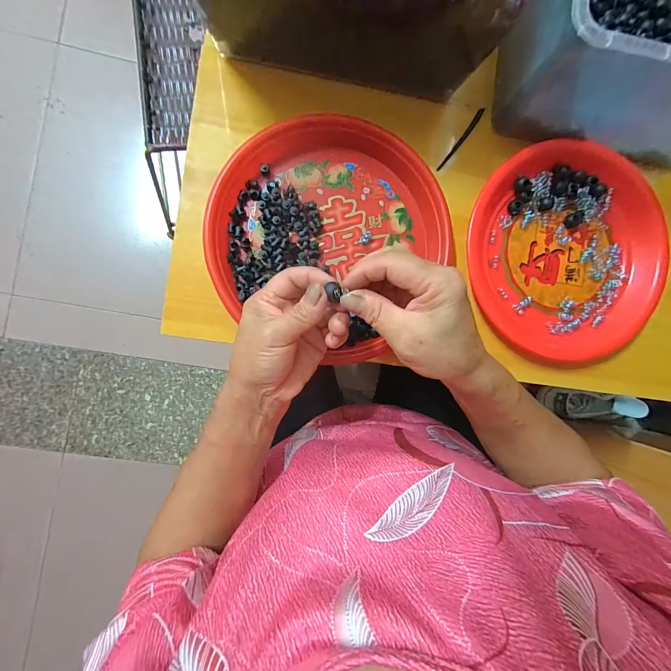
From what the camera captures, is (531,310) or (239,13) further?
(531,310)

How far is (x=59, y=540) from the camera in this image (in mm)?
823

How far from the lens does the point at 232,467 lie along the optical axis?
281 mm

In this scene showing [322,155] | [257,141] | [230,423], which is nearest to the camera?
[230,423]

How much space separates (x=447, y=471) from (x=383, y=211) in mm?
259

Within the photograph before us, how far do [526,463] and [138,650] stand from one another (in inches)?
11.62

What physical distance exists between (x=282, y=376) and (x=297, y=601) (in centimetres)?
13.6

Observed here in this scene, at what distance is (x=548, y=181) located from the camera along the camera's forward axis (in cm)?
36.5

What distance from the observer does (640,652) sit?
5.89 inches

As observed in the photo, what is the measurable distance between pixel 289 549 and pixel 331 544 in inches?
1.04

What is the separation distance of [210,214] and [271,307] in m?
0.12

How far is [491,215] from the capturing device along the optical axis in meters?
0.36

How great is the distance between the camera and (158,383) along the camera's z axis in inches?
32.47

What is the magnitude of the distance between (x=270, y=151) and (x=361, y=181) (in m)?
0.10

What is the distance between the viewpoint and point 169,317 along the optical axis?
13.25 inches

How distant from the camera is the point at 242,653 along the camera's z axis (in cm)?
16.7

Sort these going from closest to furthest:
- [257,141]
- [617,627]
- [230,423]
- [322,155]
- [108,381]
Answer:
[617,627] → [230,423] → [257,141] → [322,155] → [108,381]

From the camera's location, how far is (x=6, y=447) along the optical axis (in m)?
0.83

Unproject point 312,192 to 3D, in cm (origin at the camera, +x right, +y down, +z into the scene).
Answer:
(-2.4, -14.9, 34.5)

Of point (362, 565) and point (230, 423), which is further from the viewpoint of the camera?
point (230, 423)

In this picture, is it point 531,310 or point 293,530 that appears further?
point 531,310

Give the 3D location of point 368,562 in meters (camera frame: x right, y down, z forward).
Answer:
(0.020, 0.136, 0.200)

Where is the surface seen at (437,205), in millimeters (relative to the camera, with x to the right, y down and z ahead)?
(104, -131, 337)
